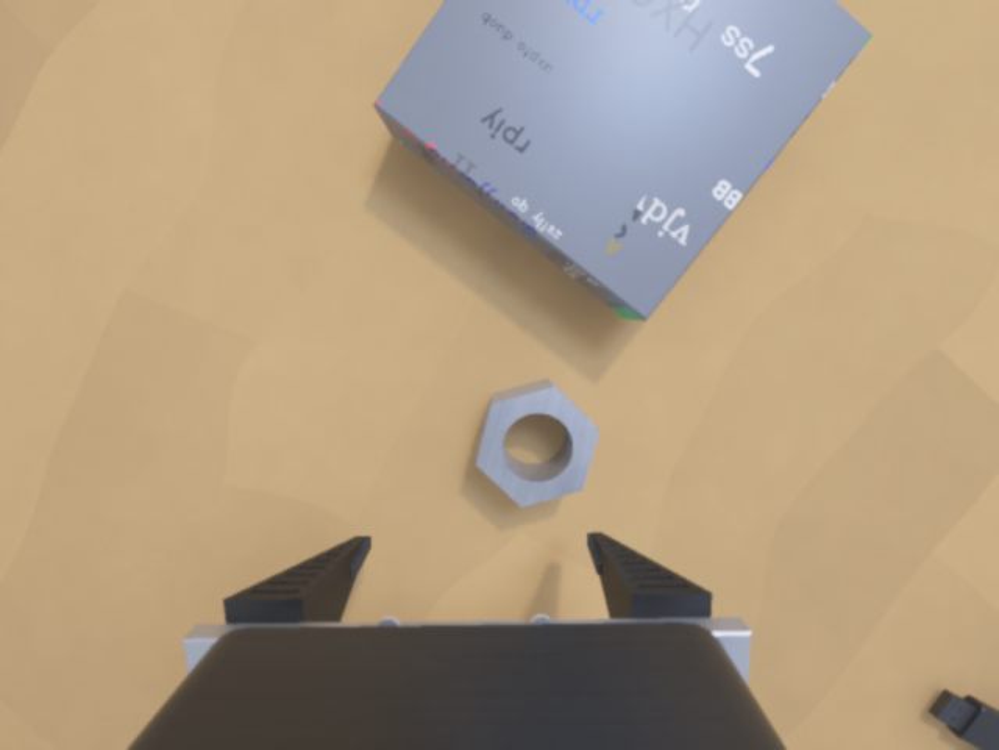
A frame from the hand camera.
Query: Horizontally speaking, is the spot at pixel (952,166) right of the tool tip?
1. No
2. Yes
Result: 2.
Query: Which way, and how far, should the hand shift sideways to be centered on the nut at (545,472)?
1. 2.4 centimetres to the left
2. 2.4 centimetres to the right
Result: 2.
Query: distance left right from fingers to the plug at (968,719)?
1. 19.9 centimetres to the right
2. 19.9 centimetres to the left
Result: 1.
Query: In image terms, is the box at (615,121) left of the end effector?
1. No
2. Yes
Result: 1.
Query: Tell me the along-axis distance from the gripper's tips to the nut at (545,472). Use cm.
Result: 1.6 centimetres.
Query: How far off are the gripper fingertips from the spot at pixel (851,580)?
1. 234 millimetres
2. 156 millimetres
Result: 2.
